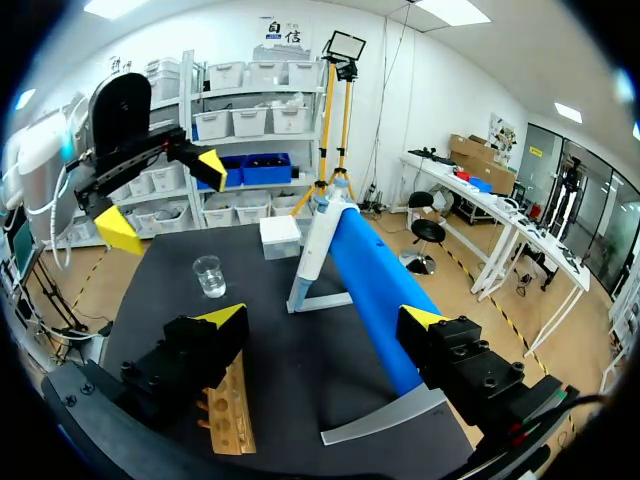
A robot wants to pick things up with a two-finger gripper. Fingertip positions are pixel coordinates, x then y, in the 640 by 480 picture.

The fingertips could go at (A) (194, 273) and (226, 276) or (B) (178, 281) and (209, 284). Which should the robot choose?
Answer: A

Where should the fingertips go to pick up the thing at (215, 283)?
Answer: [[193, 280], [226, 268]]

